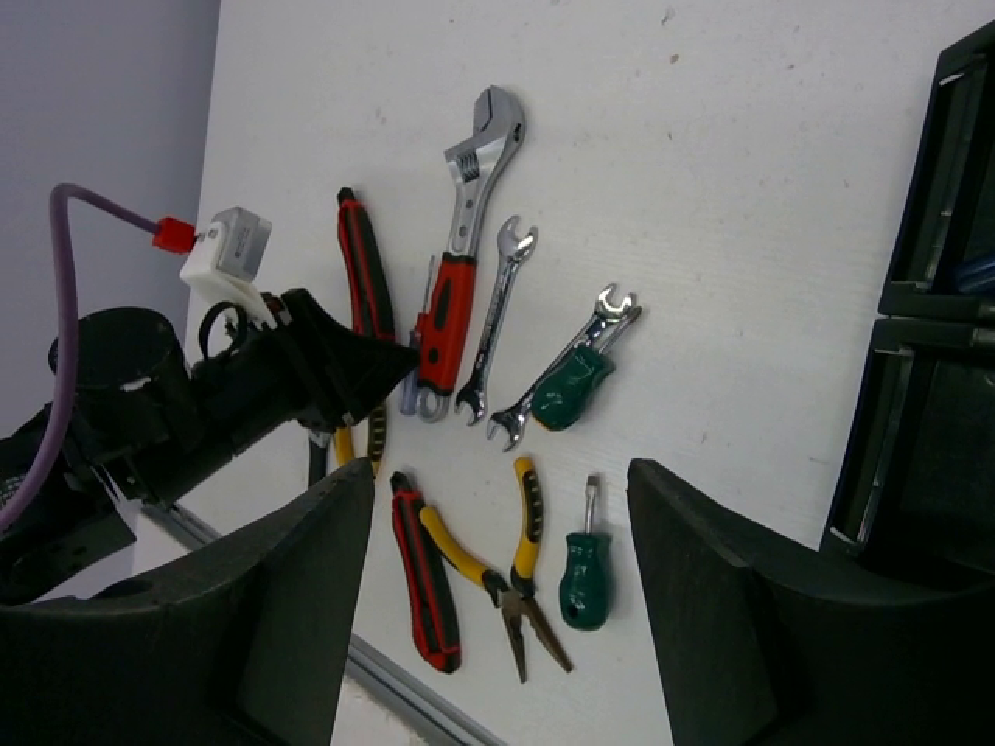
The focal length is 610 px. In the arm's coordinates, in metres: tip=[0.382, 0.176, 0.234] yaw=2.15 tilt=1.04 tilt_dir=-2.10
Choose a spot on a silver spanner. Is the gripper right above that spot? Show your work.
Silver spanner: at (516, 249)
Spot straight below the gripper: (760, 430)
Gap right in the picture ~ -0.161 m
Gap up in the picture ~ 0.127 m
Picture right, in the arm's axes = (cos(yaw), sin(yaw)) = (cos(2.15), sin(2.15)) = (-0.547, 0.837)
Picture up, in the arm's axes = (-sin(yaw), cos(yaw)) = (-0.837, -0.547)
Move = gap right * picture right + gap up * picture up = -0.161 * (-0.547, 0.837) + 0.127 * (-0.837, -0.547) = (-0.018, -0.204) m
Goal = tip + move = (0.382, 0.176) + (-0.018, -0.204) = (0.364, -0.028) m
Length of the move = sqrt((-0.018)**2 + (-0.204)**2) = 0.205 m
Lined up (within 0.02 m)? 0.205 >= 0.02, so no
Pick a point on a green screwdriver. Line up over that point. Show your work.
Green screwdriver: at (585, 586)
Spot straight below the gripper: (760, 430)
Gap right in the picture ~ -0.100 m
Gap up in the picture ~ -0.097 m
Picture right, in the arm's axes = (cos(yaw), sin(yaw)) = (cos(2.15), sin(2.15)) = (-0.547, 0.837)
Picture up, in the arm's axes = (-sin(yaw), cos(yaw)) = (-0.837, -0.547)
Move = gap right * picture right + gap up * picture up = -0.100 * (-0.547, 0.837) + (-0.097) * (-0.837, -0.547) = (0.136, -0.031) m
Goal = tip + move = (0.382, 0.176) + (0.136, -0.031) = (0.518, 0.145) m
Length of the move = sqrt(0.136**2 + (-0.031)**2) = 0.139 m
Lined up to begin with (within 0.02 m)? 0.139 >= 0.02, so no
